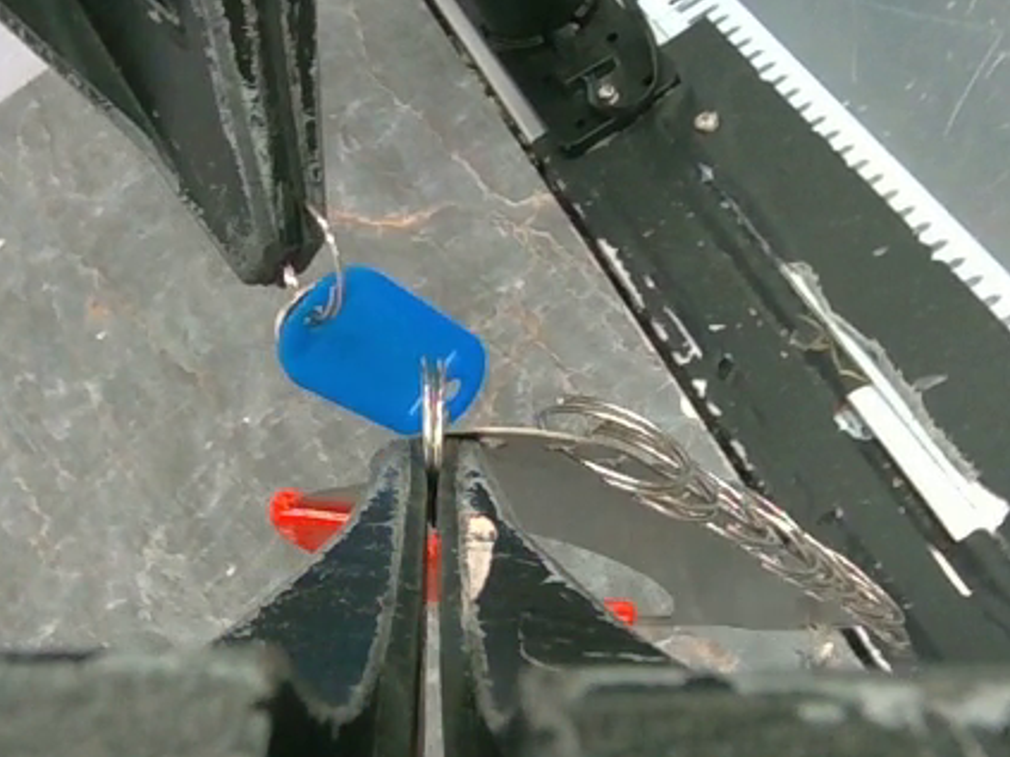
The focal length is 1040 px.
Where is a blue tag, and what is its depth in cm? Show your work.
Location: (352, 357)
Opposite edges: (346, 408), (418, 298)
Size in the image = √((418 − 346)² + (408 − 298)²) = 131 px
Actual size ≈ 2.0 cm
Depth = focal length × actual size ÷ size in the image = 1040 × 2.0 ÷ 131 = 15.9 cm
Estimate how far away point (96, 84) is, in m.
0.160
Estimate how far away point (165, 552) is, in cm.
51.3
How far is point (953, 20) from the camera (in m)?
0.472
